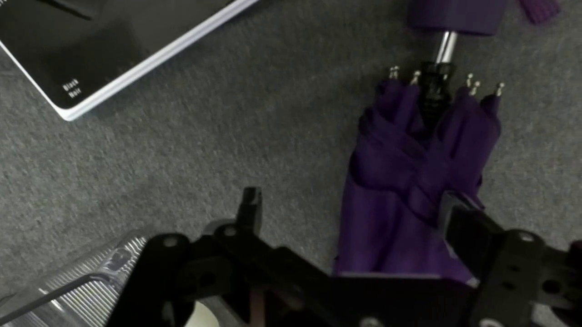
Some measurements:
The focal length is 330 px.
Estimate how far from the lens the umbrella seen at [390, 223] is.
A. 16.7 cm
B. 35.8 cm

A.

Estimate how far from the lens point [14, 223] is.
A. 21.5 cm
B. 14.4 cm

A.

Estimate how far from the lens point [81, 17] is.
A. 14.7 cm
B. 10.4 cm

A.

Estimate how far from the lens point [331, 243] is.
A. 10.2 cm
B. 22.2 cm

B.

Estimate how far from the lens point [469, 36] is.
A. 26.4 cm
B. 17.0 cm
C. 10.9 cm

B.

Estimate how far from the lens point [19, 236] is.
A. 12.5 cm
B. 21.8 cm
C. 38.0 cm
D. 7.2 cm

B.

